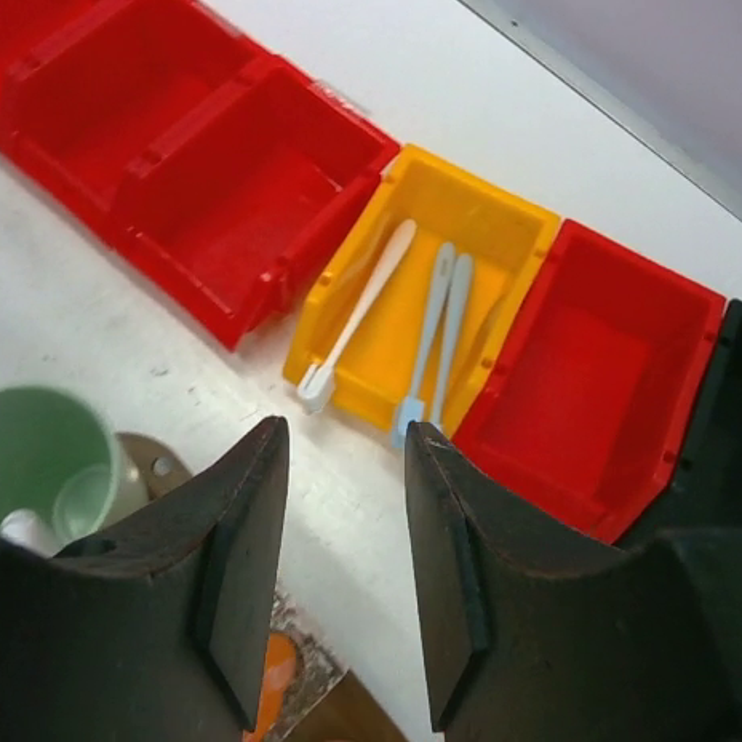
Q1. Need to know: does aligning with the white toothbrush at (315, 390) require a leftward move of the jaws? (yes/no)
A1. yes

Q2. how much left or right till im lined up with the green cup at (27, 446)
A2. left 0.169 metres

Q3. Tell me whether the yellow bin at (458, 207) is left or right of the end effector.
A3. right

Q4. How much more must the gripper move forward for its fingers to be level with the green cup at (27, 446)?
A4. 0.093 metres

